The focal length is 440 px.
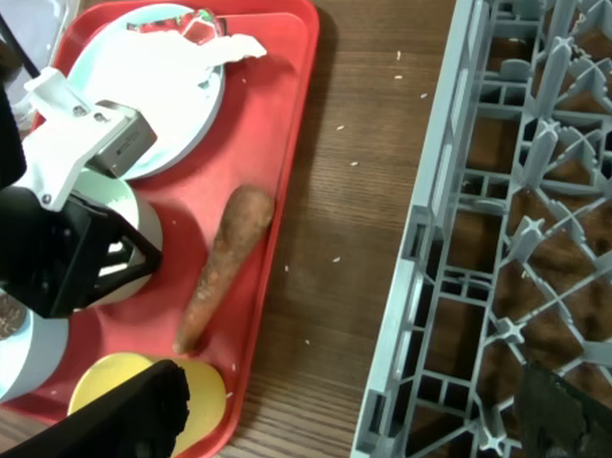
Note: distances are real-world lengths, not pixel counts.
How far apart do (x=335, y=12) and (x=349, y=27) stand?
0.074 feet

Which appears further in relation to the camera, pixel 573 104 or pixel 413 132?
pixel 413 132

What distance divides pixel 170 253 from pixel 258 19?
0.772 ft

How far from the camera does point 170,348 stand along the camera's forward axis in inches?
14.61

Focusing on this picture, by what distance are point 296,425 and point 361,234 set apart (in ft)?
0.485

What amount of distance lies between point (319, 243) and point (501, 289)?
0.456 feet

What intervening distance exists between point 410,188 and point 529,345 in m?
0.138

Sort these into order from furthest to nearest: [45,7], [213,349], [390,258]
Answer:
[45,7] > [213,349] > [390,258]

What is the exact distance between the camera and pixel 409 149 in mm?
338

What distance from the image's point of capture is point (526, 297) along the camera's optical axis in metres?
0.281

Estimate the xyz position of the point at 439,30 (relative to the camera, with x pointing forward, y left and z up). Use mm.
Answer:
(353, -112, 167)

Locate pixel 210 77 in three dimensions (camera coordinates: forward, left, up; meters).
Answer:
(0.402, 0.085, 0.138)

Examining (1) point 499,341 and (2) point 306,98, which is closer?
(1) point 499,341

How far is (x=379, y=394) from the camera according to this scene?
212mm

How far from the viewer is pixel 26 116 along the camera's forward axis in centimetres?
49.7

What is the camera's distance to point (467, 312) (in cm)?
28.9

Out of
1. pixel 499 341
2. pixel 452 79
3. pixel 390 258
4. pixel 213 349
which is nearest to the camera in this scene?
pixel 452 79

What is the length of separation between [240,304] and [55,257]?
139 mm

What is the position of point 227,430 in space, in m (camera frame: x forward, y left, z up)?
(0.324, 0.056, -0.146)

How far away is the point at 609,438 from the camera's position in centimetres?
5.8

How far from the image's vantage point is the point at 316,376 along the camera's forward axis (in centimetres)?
32.3

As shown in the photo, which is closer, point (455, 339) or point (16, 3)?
point (455, 339)

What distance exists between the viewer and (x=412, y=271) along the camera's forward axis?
0.218 m
